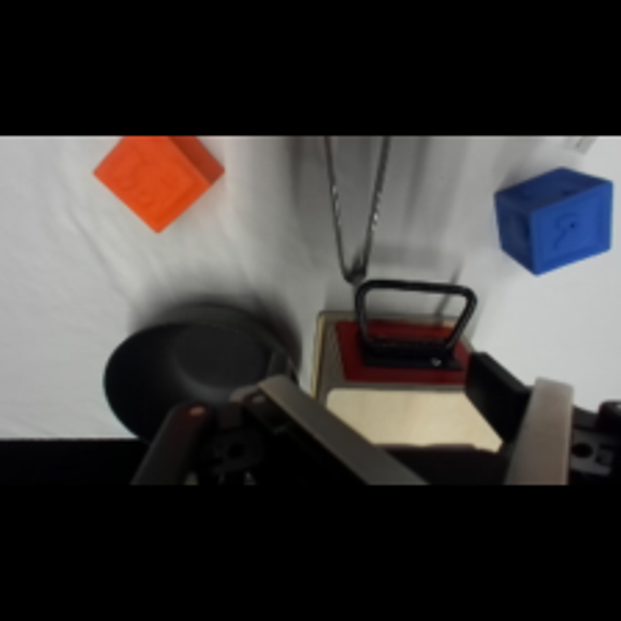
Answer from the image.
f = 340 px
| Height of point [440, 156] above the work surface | 0 millimeters |
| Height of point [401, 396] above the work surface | 106 millimeters |
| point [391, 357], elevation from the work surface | 60 millimeters |
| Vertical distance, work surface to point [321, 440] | 241 millimeters |
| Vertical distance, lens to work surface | 296 millimeters |
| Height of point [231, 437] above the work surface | 228 millimeters |
